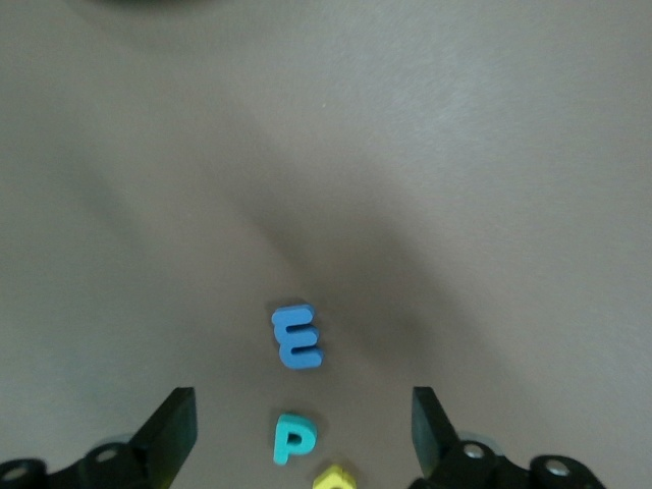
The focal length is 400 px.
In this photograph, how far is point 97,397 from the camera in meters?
0.257

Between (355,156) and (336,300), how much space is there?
0.261 feet

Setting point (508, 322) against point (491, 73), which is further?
point (508, 322)

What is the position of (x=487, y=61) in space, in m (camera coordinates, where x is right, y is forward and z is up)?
(0.076, 0.187, 0.090)

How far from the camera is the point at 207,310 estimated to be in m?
0.234

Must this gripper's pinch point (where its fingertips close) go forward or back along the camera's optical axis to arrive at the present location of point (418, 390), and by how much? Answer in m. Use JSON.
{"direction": "back", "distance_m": 0.019}

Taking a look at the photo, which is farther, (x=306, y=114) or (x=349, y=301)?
(x=349, y=301)

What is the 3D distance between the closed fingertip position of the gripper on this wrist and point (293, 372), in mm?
74

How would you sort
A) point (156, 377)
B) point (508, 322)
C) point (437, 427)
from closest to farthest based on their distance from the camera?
point (437, 427), point (508, 322), point (156, 377)

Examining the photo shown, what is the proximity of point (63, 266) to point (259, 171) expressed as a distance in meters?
0.137

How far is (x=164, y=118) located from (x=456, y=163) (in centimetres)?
15.6

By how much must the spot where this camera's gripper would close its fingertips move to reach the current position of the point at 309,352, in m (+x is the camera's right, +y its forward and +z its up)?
(-0.001, 0.063, 0.002)

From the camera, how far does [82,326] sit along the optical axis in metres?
0.246

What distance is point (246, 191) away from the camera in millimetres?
215

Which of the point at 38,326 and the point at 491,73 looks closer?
the point at 491,73

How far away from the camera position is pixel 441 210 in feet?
0.674

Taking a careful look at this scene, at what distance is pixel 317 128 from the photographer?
0.203 meters

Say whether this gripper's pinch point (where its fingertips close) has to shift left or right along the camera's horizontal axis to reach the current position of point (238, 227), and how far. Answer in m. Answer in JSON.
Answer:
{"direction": "left", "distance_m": 0.040}

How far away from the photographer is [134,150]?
0.217 m

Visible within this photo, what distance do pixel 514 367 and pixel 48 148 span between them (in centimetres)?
29.1

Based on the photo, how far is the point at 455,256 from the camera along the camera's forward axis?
21.0cm

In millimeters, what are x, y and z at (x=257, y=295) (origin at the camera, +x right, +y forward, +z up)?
(-41, 228, -27)

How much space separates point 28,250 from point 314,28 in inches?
8.35

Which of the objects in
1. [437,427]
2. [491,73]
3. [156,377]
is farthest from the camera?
[156,377]

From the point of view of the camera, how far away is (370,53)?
192mm

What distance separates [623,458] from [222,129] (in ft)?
0.954

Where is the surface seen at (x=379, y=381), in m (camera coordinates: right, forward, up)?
(0.030, 0.231, -0.078)
